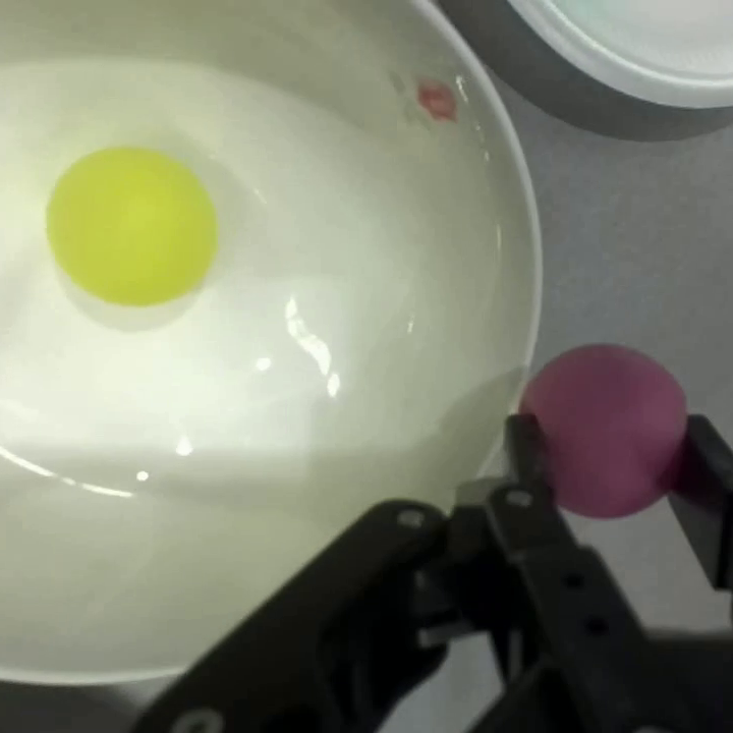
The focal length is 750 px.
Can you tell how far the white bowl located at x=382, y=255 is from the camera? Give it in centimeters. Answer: 22.4 centimeters, roughly.
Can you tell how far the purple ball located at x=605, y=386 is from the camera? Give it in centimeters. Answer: 16.3 centimeters, roughly.
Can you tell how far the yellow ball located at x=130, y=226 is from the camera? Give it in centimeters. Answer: 17.5 centimeters, roughly.
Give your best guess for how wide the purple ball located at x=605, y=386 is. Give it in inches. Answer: Roughly 1.4 inches.
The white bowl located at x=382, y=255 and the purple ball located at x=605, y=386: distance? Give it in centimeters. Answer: They're about 9.1 centimeters apart.
